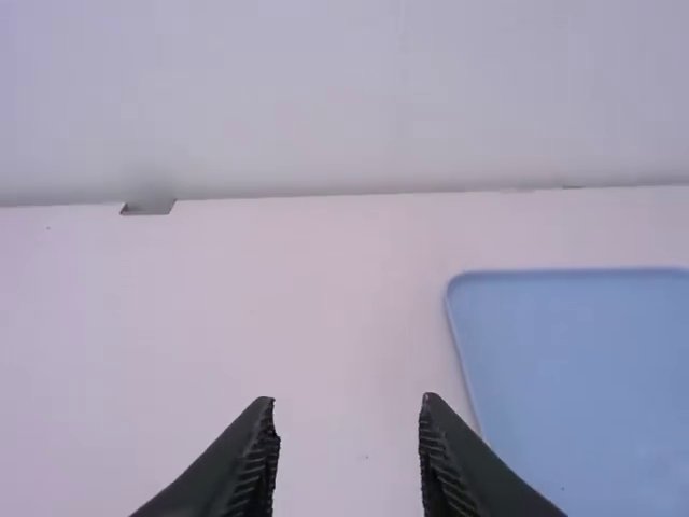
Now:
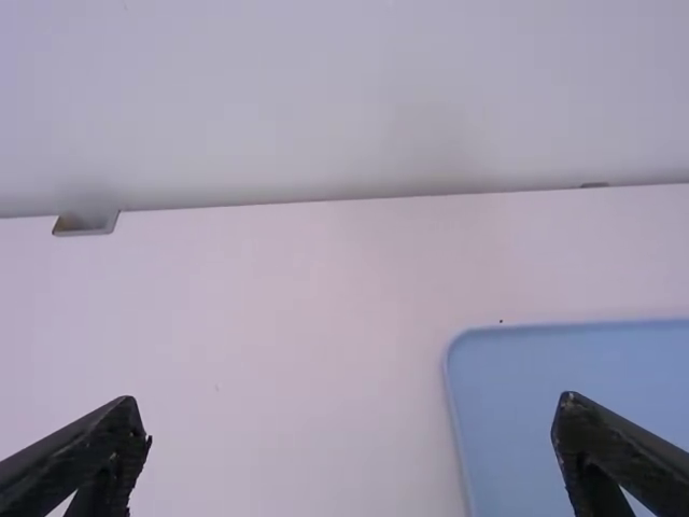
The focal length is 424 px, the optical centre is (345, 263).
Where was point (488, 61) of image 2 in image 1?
[471, 75]
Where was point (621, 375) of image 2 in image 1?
[597, 305]
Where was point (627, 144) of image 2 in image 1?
[592, 149]
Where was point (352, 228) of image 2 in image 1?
[367, 211]
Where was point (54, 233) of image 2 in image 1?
[121, 213]
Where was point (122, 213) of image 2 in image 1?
[177, 202]
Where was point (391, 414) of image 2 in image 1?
[399, 329]
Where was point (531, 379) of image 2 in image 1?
[519, 307]
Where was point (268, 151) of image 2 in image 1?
[300, 150]
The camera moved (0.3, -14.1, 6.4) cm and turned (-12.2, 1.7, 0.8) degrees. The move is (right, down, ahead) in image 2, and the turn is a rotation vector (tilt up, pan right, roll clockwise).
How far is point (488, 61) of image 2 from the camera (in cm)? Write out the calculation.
Match in image 1: (471, 75)
Lens distortion: small
Corrected for the turn = (471, 75) rotated by (12.2, -1.7, -0.8) degrees = (469, -46)
Parallax in y = -46 − 61 = -107 px
Pixels from centre = -46 − 263 = -309 px
Depth = (focal length × move down − pixels from centre × move ahead) / parallax = (424 × (-14.1) − (-309) × 6.4) / (-107) = (-5978.4 − (-1977.6)) / (-107) = -4000.8 / (-107) = 37.4 cm
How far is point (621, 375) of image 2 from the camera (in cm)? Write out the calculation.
Match in image 1: (597, 305)
Lens distortion: small
Corrected for the turn = (597, 305) rotated by (12.2, -1.7, -0.8) degrees = (581, 211)
Parallax in y = 211 − 375 = -164 px
Pixels from centre = 211 − 263 = -52 px
Depth = (focal length × move down − pixels from centre × move ahead) / parallax = (424 × (-14.1) − (-52) × 6.4) / (-164) = (-5978.4 − (-332.8)) / (-164) = -5645.6 / (-164) = 34.4 cm
